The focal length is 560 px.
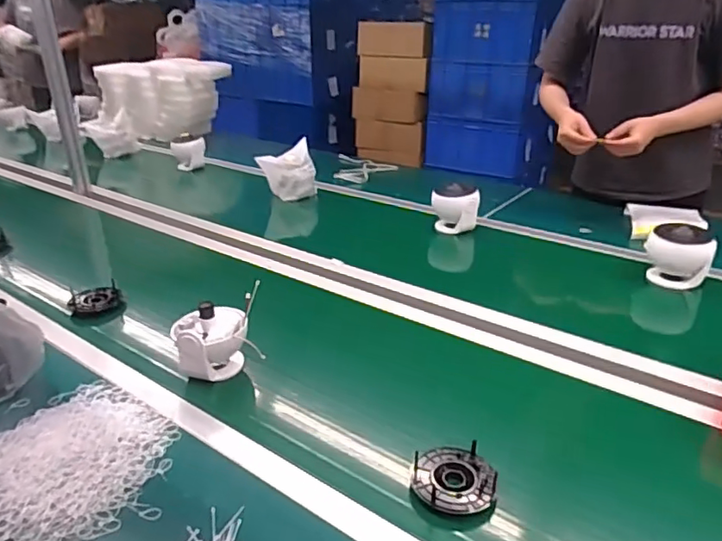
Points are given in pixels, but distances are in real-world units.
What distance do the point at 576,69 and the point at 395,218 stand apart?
2.175 ft

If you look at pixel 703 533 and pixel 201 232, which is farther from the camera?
pixel 201 232

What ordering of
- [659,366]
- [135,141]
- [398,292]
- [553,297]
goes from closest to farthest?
[659,366]
[398,292]
[553,297]
[135,141]

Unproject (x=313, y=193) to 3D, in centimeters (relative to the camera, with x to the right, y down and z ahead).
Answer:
(-14.6, -23.1, 171.7)

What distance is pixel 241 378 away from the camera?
0.915m

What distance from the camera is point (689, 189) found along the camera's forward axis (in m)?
1.469

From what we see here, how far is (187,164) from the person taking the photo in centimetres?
202.0

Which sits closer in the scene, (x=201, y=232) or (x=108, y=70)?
(x=201, y=232)

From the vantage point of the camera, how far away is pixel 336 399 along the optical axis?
1.023 meters

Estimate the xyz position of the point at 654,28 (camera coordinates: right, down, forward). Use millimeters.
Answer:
(676, -557, 1352)

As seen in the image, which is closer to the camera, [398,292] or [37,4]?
[398,292]

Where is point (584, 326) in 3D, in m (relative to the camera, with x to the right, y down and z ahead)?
(0.628, 0.160, 1.611)

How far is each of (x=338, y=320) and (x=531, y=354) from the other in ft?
1.132

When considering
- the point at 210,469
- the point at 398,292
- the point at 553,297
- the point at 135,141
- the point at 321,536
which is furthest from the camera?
the point at 135,141

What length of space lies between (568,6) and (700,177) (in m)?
0.552

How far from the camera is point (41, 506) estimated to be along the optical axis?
63.6cm

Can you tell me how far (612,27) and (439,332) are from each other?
92.3cm

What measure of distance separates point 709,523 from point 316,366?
67.6cm

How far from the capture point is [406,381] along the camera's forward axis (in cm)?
106.5

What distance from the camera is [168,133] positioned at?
243.4cm

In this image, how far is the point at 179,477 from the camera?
694 millimetres

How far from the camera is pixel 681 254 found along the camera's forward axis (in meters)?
1.105

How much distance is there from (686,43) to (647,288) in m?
0.585
